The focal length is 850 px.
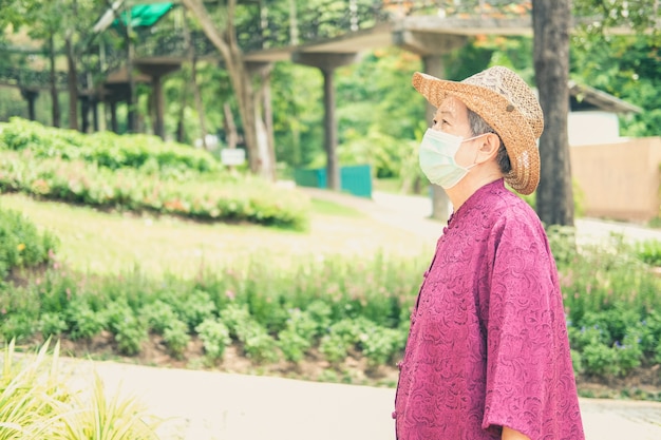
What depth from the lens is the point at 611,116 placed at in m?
26.8

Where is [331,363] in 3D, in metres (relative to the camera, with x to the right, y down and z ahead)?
(0.00, 1.27, 7.54)

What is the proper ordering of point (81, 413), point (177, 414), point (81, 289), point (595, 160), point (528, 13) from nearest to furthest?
point (81, 413) < point (177, 414) < point (81, 289) < point (528, 13) < point (595, 160)

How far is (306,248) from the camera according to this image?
13.1 m

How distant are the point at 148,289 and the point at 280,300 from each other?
4.11ft

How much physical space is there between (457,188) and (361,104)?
45.7 metres

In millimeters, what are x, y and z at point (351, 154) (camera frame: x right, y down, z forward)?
(1038, -3301, 42938)

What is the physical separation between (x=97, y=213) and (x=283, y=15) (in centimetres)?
1655

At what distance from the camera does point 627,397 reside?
6.91 meters

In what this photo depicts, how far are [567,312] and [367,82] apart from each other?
42293mm

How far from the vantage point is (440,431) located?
106 inches

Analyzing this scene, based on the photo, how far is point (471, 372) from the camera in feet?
8.59

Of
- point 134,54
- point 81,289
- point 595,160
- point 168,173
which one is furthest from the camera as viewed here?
point 134,54

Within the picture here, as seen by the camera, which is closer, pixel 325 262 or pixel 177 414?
pixel 177 414

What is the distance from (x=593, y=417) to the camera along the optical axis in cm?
589

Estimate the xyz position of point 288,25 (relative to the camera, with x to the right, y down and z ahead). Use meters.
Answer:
(-1.23, -5.75, 25.20)

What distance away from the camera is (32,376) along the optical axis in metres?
4.54

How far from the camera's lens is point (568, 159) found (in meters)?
10.7

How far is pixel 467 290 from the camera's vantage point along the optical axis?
8.59 ft

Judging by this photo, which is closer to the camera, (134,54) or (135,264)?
(135,264)

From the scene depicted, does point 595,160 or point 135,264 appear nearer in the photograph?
point 135,264

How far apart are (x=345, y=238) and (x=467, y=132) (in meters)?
12.4

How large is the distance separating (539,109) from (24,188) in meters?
10.2
